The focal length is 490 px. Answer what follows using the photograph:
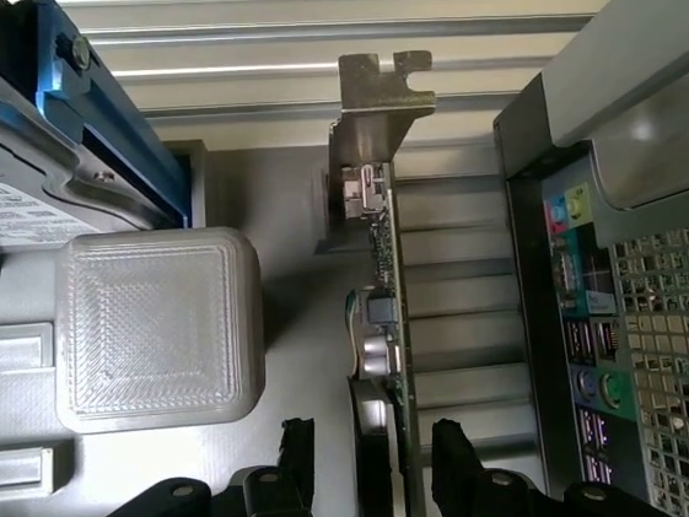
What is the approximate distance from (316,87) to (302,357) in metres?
0.13

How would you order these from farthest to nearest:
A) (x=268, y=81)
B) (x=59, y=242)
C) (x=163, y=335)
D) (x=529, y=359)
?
1. (x=268, y=81)
2. (x=529, y=359)
3. (x=59, y=242)
4. (x=163, y=335)

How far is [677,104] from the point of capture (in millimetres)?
148

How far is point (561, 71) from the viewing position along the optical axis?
165 millimetres

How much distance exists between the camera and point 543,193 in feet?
0.69

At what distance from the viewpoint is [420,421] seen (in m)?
0.21

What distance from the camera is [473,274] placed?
223 mm

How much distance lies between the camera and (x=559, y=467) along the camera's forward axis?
199 mm

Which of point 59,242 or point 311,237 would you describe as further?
point 311,237

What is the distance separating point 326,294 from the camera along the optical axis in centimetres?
21.1

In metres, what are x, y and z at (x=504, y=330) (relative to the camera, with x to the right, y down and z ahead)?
(0.072, 0.033, 0.221)

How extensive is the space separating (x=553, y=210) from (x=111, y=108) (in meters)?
0.17

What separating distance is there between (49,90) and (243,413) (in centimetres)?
6.3

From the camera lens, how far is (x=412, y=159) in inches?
8.96

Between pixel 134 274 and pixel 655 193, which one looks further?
pixel 655 193

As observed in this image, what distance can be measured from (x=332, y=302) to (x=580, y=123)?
0.12 m

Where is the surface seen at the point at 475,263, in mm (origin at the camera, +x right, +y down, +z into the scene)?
(60, 2, 224)

